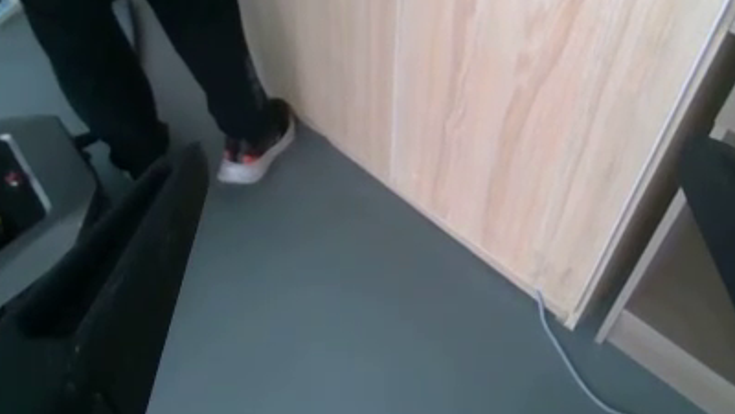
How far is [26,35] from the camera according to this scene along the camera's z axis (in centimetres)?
144.5

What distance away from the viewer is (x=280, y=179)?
1.229 metres

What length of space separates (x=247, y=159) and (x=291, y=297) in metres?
0.293

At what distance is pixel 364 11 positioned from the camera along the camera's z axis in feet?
3.069

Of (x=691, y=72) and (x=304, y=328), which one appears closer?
(x=691, y=72)

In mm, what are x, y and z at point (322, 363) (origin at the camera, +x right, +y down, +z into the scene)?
(-75, 262, 1015)

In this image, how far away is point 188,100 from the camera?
1.364 meters

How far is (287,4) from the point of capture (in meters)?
1.069

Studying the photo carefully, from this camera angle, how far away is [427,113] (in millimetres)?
967

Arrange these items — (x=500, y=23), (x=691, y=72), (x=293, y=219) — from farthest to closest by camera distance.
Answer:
(x=293, y=219)
(x=500, y=23)
(x=691, y=72)

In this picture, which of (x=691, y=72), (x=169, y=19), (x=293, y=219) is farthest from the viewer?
(x=293, y=219)

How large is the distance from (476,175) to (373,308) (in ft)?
0.988

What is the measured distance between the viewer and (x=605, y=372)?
3.337 feet

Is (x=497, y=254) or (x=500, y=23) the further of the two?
(x=497, y=254)

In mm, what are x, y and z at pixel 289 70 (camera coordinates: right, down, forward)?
(-156, -271, 1194)

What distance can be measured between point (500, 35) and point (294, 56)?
1.604 ft

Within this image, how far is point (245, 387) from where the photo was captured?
993mm

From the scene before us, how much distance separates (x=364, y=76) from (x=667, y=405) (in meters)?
0.748

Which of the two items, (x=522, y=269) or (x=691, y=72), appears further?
(x=522, y=269)

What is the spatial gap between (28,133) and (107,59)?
19.4 centimetres

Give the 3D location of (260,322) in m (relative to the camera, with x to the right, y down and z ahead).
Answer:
(-0.187, 0.202, 1.057)

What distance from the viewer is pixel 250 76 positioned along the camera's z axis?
1.096m

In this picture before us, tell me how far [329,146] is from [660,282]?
26.93 inches
